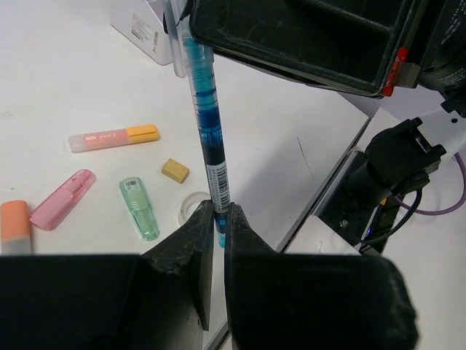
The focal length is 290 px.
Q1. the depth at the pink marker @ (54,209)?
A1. 31.2 cm

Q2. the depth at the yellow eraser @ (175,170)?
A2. 39.0 cm

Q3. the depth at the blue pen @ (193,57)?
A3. 9.9 cm

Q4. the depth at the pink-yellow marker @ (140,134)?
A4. 40.0 cm

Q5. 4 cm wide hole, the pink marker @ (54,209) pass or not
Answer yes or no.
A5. yes

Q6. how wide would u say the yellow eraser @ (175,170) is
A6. 3.3 cm

